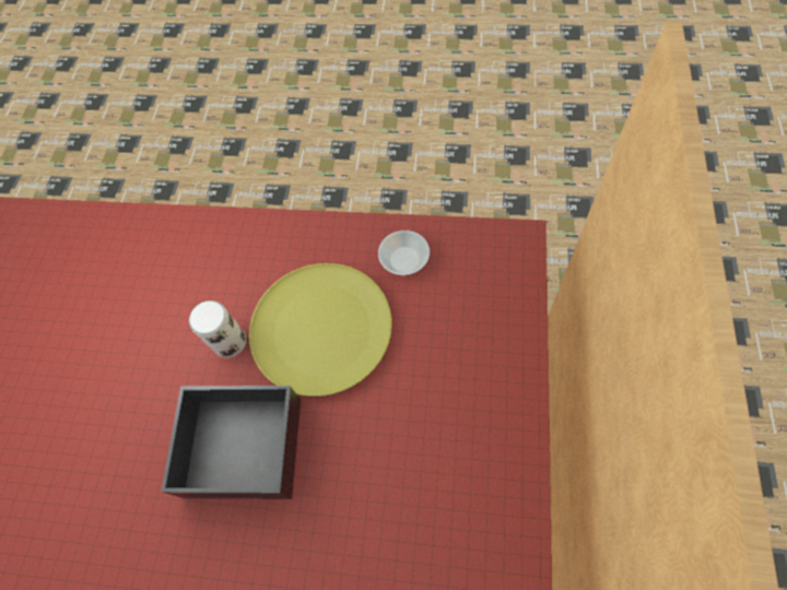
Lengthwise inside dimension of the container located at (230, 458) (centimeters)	18.1
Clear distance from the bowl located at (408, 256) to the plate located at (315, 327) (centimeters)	3.5
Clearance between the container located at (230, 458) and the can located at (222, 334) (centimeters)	8.1
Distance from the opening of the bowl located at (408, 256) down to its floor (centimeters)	2.8
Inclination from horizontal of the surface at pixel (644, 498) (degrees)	90
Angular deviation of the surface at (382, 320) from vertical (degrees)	70
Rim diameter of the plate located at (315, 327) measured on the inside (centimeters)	26.8
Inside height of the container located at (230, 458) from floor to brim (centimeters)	7.8
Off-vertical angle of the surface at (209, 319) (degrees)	90
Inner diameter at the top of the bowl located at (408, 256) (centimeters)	9.6
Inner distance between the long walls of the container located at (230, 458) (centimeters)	16.3
